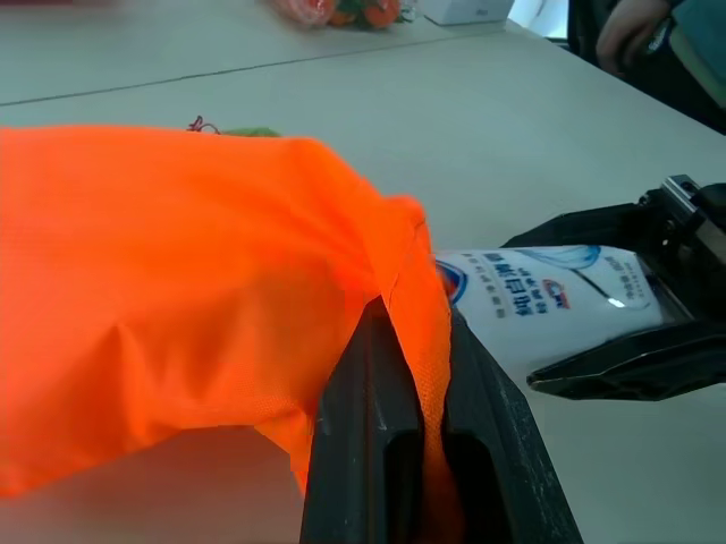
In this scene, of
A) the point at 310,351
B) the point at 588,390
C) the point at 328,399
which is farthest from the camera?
the point at 588,390

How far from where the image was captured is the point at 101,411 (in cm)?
10.1

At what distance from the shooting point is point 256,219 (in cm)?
10.8

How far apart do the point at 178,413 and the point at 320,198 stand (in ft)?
0.19

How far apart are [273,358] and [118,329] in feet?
0.11

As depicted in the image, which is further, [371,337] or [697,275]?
[697,275]

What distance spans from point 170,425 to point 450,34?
558 millimetres

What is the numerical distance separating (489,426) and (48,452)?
0.10 metres

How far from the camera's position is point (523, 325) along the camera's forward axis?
13.2 centimetres

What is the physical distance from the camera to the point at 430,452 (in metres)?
0.06

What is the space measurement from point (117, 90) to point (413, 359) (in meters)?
0.29

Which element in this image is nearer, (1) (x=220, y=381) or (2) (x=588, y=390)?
(1) (x=220, y=381)

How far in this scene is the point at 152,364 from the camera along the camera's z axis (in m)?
0.09

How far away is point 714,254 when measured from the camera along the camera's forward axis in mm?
146

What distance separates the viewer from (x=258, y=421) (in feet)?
0.30

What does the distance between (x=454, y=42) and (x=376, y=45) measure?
5.00 inches

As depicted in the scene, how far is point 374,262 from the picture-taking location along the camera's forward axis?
8.4 centimetres

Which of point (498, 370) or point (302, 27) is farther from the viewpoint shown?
point (302, 27)

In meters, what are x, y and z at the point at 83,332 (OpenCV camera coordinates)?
(-0.060, 0.013, 0.095)

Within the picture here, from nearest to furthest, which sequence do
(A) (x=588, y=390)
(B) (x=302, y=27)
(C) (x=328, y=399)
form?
(C) (x=328, y=399) < (A) (x=588, y=390) < (B) (x=302, y=27)

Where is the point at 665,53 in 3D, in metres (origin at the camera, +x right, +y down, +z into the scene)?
(0.539, -0.393, 0.785)

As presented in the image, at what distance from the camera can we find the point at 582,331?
138 millimetres

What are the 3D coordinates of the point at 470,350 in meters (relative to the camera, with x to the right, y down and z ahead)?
(0.017, 0.012, 0.070)
